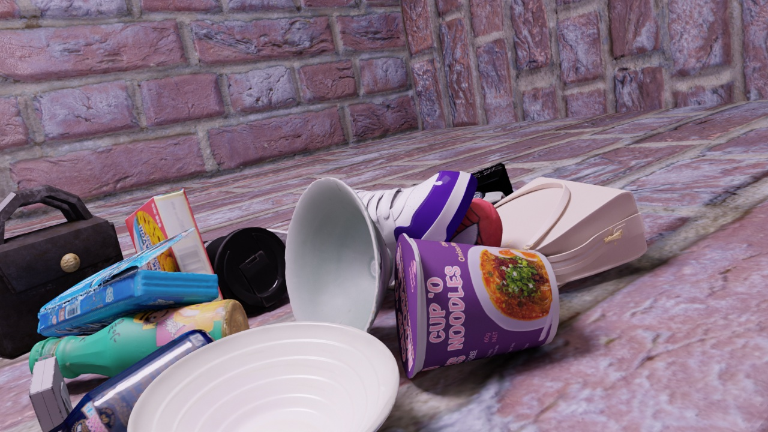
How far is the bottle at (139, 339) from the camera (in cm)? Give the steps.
Edges: (30, 370), (245, 312)
Physical size ≈ 22.3 cm
Size in pixels = √((245 − 30)² + (370 − 312)²) = 223 px
Focal length ≈ 550 px
Depth = focal length × physical size / size in pixels = 550 × 22.3 / 223 = 55.0 cm
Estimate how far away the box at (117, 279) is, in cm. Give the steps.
Edges: (37, 330), (216, 277)
Physical size ≈ 21.1 cm
Size in pixels = √((216 − 37)² + (330 − 277)²) = 187 px
Depth = focal length × physical size / size in pixels = 550 × 21.1 / 187 = 62.1 cm
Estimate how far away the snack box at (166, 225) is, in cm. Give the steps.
Edges: (157, 195), (184, 272)
Physical size ≈ 10.2 cm
Size in pixels = √((184 − 157)² + (272 − 195)²) = 82 px
Depth = focal length × physical size / size in pixels = 550 × 10.2 / 82 = 68.4 cm
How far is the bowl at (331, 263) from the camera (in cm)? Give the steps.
Edges: (336, 178), (336, 324)
Physical size ≈ 14.0 cm
Size in pixels = 324 − 178 = 146 px
Depth = focal length × physical size / size in pixels = 550 × 14.0 / 146 = 52.7 cm
